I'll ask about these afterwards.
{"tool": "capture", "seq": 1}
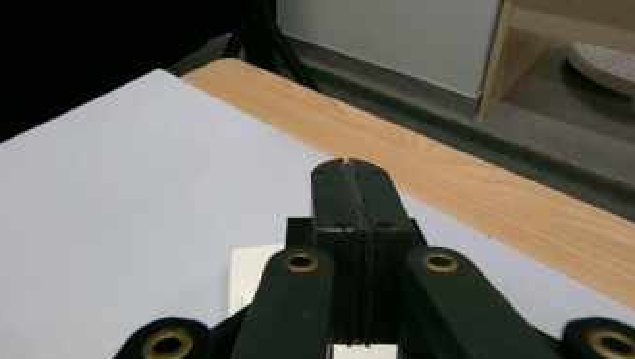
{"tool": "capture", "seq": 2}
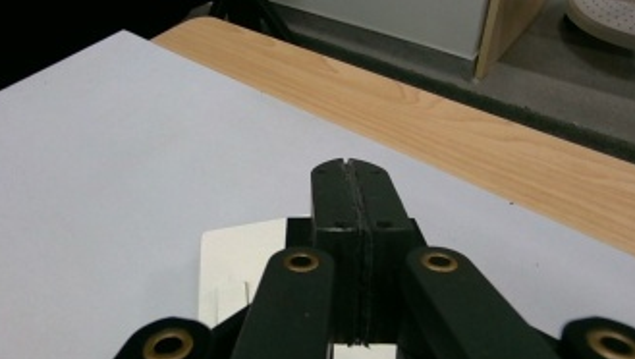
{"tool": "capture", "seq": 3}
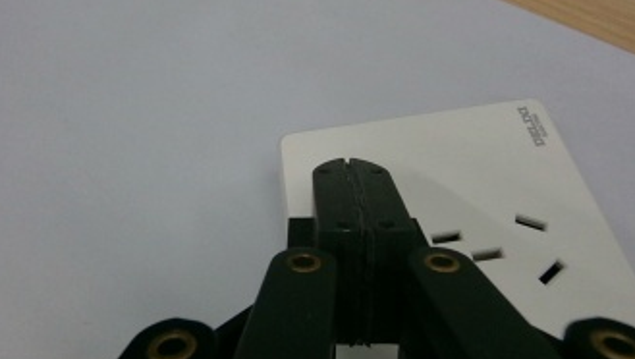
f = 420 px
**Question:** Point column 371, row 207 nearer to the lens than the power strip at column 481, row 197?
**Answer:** yes

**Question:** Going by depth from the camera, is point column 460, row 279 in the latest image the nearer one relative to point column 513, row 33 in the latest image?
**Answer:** yes

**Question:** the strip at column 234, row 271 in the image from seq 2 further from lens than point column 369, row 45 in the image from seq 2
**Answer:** no

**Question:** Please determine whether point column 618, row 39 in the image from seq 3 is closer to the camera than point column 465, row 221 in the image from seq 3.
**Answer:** no

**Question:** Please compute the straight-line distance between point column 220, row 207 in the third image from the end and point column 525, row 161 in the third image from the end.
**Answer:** Roughly 1197 mm in a straight line.

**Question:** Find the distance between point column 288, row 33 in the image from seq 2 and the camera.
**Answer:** 1356 mm, roughly.

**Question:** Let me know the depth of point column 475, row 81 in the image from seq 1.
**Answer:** 1377 mm or so.

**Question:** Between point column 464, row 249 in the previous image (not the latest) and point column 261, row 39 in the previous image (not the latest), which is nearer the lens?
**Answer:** Going with point column 464, row 249 in the previous image (not the latest).

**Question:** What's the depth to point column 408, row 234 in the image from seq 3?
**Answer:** Somewhere near 79 mm.

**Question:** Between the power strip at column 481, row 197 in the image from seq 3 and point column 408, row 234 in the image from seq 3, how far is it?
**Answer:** Somewhere around 49 mm.

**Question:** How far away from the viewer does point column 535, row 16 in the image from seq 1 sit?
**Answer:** Somewhere near 1170 mm.

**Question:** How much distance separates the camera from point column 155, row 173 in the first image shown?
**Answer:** 355 mm or so.

